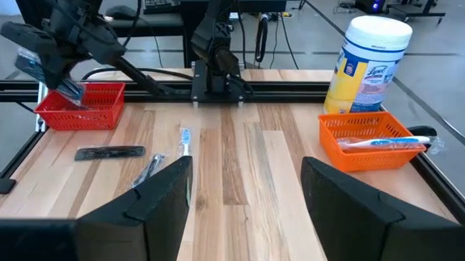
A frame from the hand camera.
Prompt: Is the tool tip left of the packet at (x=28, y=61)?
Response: no

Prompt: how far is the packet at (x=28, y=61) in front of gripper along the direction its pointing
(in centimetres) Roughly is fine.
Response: The packet at (x=28, y=61): 32 centimetres.

